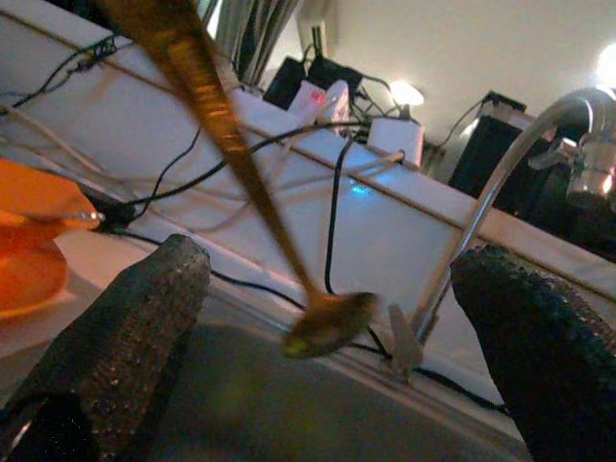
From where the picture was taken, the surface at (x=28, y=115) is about 54.3 cm away.
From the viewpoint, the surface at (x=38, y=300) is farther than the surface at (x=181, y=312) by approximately 16.8 cm.
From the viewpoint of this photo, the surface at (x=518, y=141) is 40.8 cm away.
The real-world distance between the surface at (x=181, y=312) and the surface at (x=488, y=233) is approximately 46.3 cm.
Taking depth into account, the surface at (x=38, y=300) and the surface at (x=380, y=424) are 34.6 cm apart.
